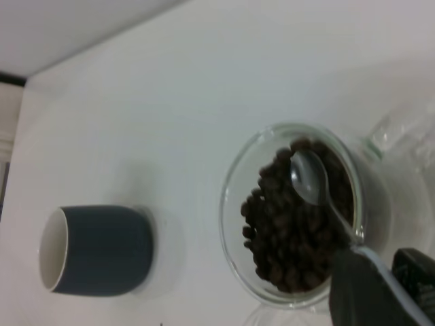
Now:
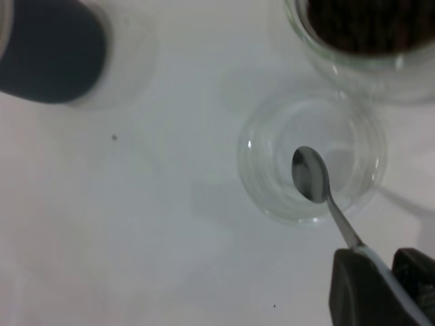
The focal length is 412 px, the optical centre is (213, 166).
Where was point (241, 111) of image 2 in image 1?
[250, 308]
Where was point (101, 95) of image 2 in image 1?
[152, 284]
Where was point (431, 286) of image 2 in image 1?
on the gripper
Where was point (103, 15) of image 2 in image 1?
[151, 215]
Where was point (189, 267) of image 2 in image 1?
out of view
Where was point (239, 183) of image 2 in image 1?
out of view
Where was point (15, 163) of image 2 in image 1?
out of view
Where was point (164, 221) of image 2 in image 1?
out of view
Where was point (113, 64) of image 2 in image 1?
[158, 258]
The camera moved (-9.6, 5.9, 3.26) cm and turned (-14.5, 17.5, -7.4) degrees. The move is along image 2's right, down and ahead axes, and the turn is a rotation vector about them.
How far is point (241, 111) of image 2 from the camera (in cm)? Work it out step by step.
Match in image 1: (250, 308)
Lens distortion: small
Corrected for the turn = (250, 308) rotated by (14.5, -17.5, 7.4) degrees = (112, 195)
Shift in x = 112 - 241 = -129 px
Pixels from centre = 112 - 213 = -101 px
Depth = (focal length × move right - pixels from centre × move ahead) / shift = (412 × (-9.6) - (-101) × 3.26) / (-129) = (-3955.2 - (-329.26)) / (-129) = -3625.94 / (-129) = 28.1 cm
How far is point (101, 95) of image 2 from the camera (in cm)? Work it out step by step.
Match in image 1: (152, 284)
Lens distortion: small
Corrected for the turn = (152, 284) rotated by (14.5, -17.5, 7.4) degrees = (8, 165)
Shift in x = 8 - 101 = -93 px
Pixels from centre = 8 - 213 = -205 px
Depth = (focal length × move right - pixels from centre × move ahead) / shift = (412 × (-9.6) - (-205) × 3.26) / (-93) = (-3955.2 - (-668.3)) / (-93) = -3286.9 / (-93) = 35.3 cm
